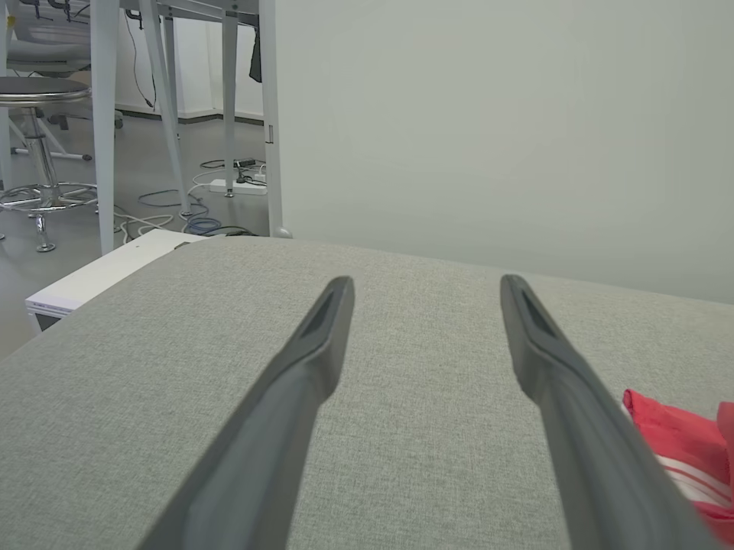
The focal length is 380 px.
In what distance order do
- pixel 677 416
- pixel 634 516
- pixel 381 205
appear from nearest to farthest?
pixel 634 516, pixel 677 416, pixel 381 205

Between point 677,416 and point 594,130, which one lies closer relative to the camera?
point 677,416

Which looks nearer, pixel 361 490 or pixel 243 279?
pixel 361 490

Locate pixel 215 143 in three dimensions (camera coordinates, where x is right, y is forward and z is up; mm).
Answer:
(-956, 2457, 843)

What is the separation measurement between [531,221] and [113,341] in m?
0.65

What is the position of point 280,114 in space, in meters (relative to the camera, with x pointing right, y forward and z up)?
(-0.162, 0.717, 0.304)

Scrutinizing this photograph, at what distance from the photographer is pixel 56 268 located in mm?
1160

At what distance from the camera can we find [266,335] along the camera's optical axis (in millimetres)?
347

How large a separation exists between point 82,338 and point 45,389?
0.06 metres

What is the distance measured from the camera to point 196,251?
1.671ft

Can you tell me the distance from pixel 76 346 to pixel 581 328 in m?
0.47

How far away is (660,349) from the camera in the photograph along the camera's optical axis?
341 millimetres

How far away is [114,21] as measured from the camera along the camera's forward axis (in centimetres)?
87.5

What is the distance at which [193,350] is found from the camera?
331 mm

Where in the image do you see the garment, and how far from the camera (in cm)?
[696, 442], 22.8 cm

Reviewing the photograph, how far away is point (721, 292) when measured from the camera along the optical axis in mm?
635

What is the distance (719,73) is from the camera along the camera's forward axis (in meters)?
0.48

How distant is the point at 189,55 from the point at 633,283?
120.67 inches
